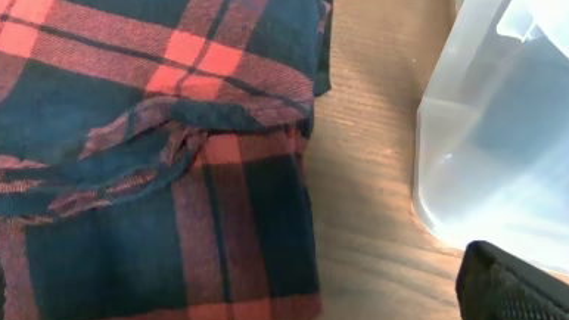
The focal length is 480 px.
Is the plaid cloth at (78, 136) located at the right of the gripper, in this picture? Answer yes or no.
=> No.
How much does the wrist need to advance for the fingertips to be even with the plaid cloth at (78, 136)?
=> 79 mm.
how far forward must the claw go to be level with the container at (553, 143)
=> 33 mm.
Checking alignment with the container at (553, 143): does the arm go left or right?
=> Right.
